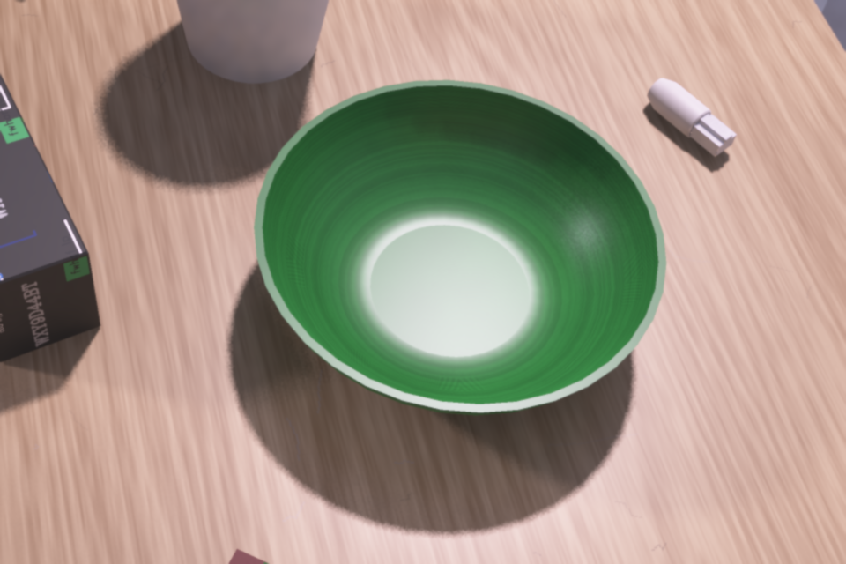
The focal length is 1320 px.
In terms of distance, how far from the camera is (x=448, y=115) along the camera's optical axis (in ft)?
1.740

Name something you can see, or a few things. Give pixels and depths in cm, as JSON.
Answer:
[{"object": "plug", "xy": [690, 116], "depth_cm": 56.8}]

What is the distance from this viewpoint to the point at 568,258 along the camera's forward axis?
0.520 meters

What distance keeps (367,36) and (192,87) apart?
8.4 centimetres

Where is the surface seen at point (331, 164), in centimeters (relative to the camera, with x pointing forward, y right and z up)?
(51.5, -3.6, 4.6)

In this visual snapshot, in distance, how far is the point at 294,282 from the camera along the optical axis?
0.485 m

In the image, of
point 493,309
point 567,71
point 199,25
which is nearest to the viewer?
point 493,309

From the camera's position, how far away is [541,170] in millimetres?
531

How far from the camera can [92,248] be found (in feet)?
1.672

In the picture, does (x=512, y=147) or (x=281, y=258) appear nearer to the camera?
(x=281, y=258)

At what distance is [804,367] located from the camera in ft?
1.686

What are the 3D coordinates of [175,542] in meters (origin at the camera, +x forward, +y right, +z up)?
(0.444, -0.083, -0.088)

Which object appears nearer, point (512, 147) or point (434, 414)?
point (434, 414)

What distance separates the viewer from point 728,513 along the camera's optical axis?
473 mm

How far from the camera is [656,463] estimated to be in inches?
18.98

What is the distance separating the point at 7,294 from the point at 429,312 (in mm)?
155

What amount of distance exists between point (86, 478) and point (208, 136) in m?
0.162

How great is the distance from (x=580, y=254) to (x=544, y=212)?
0.080 ft
